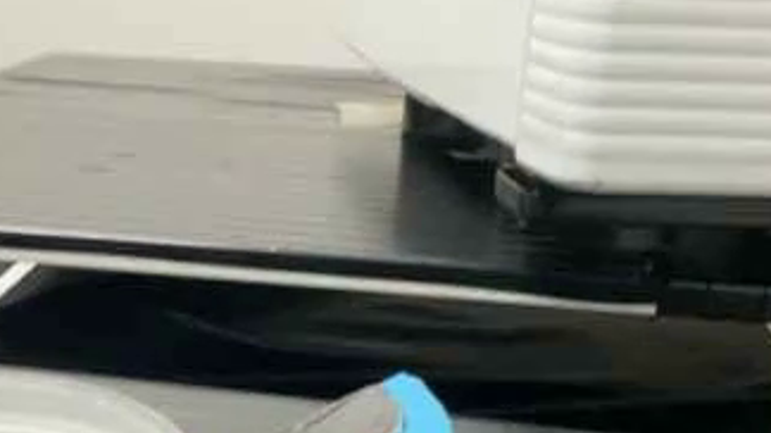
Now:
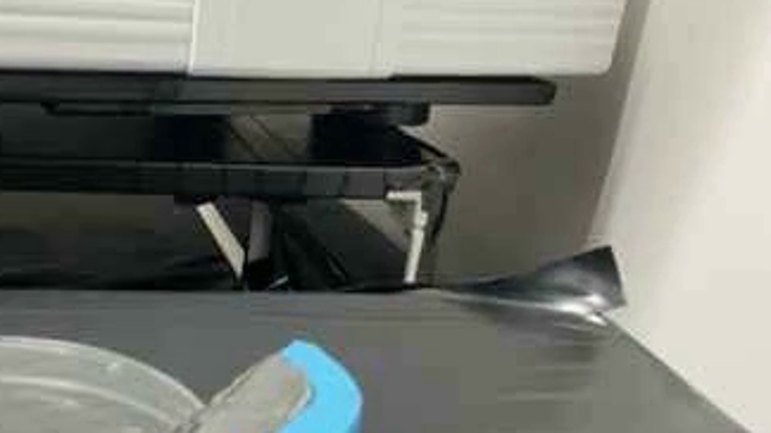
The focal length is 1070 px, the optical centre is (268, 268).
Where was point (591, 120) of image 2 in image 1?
out of view
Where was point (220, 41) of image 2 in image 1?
out of view
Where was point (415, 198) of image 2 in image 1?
out of view
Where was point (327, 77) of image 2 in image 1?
out of view
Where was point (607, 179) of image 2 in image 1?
out of view
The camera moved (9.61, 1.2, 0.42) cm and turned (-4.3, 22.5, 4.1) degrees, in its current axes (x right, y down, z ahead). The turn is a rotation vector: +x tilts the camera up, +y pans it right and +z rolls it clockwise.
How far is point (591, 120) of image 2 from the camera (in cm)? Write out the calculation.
In image 1: out of view, so can't triangulate
Depth by eye ~ 50.1 cm
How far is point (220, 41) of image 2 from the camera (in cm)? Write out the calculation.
In image 1: out of view, so can't triangulate
Depth by eye ~ 35.8 cm
